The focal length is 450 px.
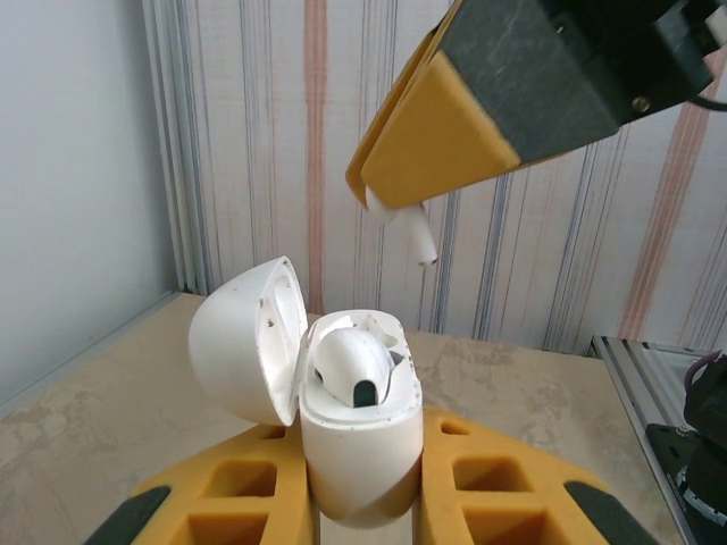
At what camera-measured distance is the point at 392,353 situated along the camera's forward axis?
82 millimetres

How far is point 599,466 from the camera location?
47.0cm

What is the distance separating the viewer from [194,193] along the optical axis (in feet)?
2.640

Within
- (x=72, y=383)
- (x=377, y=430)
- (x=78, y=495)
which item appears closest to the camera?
(x=377, y=430)

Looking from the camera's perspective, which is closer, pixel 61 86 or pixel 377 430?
pixel 377 430

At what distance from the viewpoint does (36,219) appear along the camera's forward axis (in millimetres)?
614

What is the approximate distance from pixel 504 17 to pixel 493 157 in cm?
3.6

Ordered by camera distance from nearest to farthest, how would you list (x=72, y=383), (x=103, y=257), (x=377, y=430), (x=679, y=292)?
(x=377, y=430)
(x=72, y=383)
(x=679, y=292)
(x=103, y=257)

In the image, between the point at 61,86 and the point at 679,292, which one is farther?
the point at 679,292

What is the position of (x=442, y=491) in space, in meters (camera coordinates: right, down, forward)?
(0.012, 0.031, 0.062)

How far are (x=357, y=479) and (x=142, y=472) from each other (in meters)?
0.463

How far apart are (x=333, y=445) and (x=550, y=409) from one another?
55.9 cm

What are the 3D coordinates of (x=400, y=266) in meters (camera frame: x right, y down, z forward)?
(0.070, -0.010, 0.763)

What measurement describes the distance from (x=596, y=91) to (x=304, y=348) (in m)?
0.109

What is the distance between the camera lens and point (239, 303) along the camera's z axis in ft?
0.250

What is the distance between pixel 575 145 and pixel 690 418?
0.396 meters

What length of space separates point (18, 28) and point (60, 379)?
17.50 inches

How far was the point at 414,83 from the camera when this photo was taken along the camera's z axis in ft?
0.384

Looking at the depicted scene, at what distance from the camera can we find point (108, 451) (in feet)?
1.524

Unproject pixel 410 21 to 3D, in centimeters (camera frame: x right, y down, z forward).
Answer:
(7.2, -35.6, 62.6)

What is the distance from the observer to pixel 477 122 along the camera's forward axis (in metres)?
0.114

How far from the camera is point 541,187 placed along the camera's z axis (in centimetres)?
66.1

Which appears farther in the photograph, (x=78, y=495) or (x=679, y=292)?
(x=679, y=292)
